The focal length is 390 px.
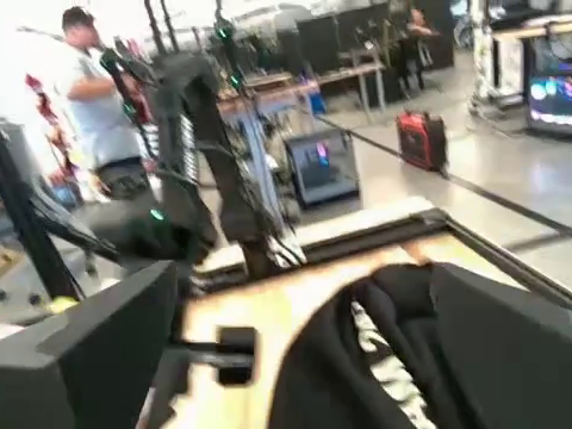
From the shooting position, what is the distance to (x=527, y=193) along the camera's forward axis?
2745mm

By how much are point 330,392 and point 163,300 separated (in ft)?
1.094

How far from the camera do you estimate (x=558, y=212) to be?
7.936 feet

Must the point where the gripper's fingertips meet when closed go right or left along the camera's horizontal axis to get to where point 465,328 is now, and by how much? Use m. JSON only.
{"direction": "right", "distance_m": 0.035}

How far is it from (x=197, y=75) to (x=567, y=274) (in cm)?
207.4

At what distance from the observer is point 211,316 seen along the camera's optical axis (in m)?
0.668

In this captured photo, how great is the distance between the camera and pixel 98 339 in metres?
0.064

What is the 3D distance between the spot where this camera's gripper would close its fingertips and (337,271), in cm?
61.6

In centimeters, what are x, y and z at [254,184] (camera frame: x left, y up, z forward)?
(5.7, 5.3, 68.0)

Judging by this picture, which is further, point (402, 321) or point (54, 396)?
point (402, 321)

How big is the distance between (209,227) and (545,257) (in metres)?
2.187

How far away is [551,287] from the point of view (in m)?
0.527

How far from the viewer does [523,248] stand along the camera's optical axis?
2175 millimetres

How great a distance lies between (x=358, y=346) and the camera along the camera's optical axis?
42.0 centimetres

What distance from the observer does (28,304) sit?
270.9cm

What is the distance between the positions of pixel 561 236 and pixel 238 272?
7.178ft

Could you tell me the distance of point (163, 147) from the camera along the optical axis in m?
0.469

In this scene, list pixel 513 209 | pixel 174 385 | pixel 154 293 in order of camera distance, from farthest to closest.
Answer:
pixel 513 209 > pixel 174 385 > pixel 154 293

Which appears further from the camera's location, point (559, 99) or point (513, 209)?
point (559, 99)

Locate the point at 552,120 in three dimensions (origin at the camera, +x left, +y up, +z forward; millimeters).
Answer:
(-2500, 879, 3675)

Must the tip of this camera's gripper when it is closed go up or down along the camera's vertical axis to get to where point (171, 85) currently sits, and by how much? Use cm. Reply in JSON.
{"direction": "up", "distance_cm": 19.5}

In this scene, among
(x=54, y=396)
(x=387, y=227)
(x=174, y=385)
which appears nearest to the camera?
(x=54, y=396)

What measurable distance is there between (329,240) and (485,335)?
0.738 metres

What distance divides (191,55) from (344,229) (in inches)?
18.52

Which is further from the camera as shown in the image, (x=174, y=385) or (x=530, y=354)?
(x=174, y=385)

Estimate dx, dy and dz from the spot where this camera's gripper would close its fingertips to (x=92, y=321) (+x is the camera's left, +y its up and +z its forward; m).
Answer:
(0.041, 0.000, -0.043)

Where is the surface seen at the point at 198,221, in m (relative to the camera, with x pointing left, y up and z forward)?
(0.098, -0.007, 0.427)
